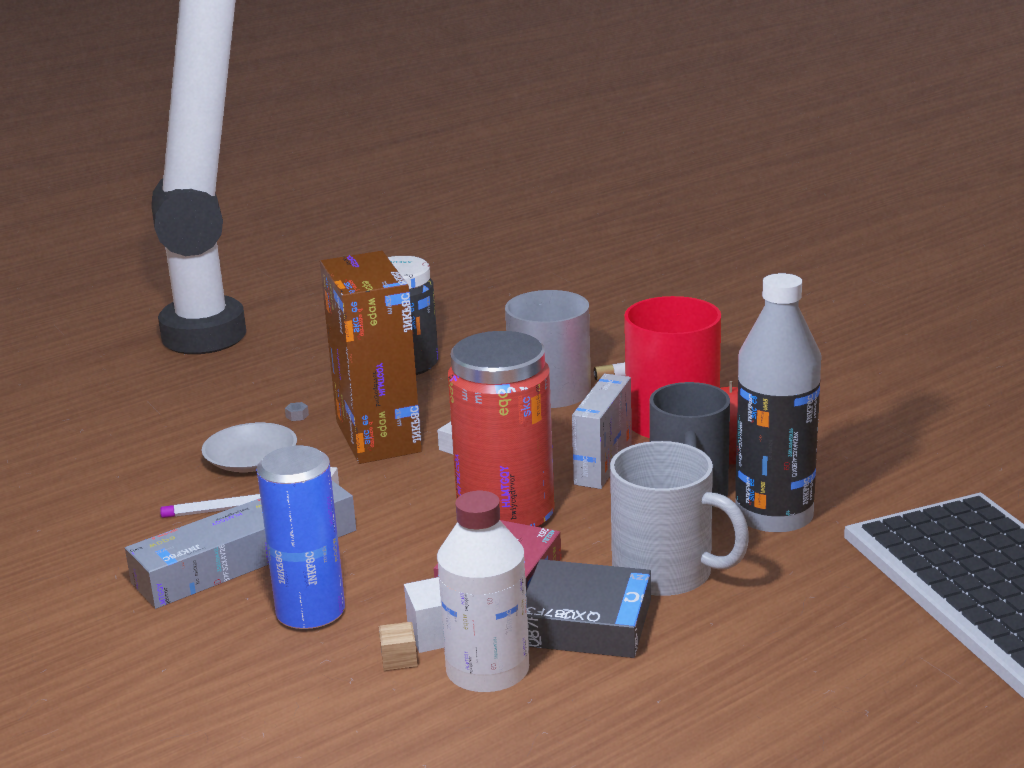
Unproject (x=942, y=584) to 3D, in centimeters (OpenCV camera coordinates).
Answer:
(32.2, 15.0, 113.8)

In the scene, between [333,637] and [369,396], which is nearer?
[333,637]

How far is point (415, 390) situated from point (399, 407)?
0.021m

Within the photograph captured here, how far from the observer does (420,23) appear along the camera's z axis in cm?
301.7

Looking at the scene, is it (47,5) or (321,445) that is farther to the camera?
(47,5)

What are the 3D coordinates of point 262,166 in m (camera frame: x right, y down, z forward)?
(-0.362, -0.315, 2.210)

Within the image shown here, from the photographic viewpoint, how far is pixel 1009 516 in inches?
48.29

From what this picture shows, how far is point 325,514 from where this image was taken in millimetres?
1115

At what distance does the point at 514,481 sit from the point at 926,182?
1.018m

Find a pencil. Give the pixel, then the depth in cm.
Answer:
(205,506), 131.1 cm

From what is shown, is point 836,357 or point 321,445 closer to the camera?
point 321,445

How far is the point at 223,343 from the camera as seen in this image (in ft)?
5.311

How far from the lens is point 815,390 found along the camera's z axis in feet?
3.951

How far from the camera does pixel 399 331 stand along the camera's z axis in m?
1.341

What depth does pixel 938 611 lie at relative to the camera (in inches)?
44.04

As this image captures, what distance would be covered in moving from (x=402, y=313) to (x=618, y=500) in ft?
0.959

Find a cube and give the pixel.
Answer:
(398, 646)

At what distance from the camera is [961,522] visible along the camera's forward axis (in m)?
1.216

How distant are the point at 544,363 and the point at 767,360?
177 mm
